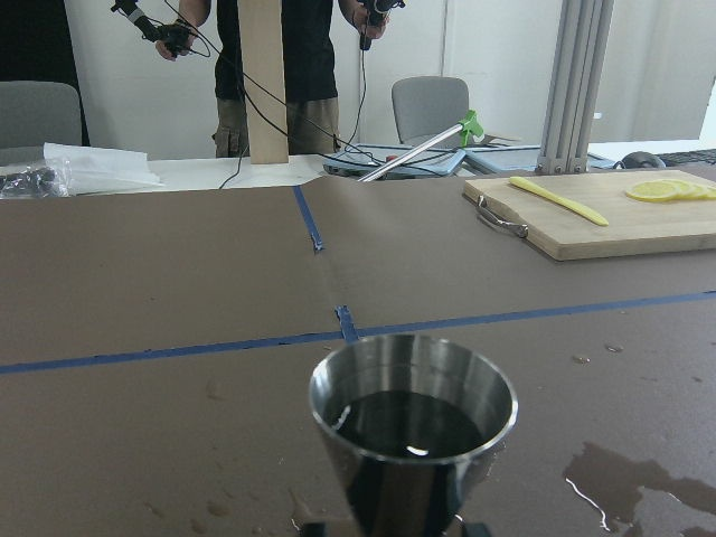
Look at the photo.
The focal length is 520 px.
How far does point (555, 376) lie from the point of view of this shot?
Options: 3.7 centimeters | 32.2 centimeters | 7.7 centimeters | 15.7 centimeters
32.2 centimeters
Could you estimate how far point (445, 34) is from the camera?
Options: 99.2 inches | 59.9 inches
99.2 inches
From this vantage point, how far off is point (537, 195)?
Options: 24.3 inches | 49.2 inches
24.3 inches
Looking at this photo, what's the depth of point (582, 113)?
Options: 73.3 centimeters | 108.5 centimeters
73.3 centimeters
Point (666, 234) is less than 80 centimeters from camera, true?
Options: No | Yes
Yes
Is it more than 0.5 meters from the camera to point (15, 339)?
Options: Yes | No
No
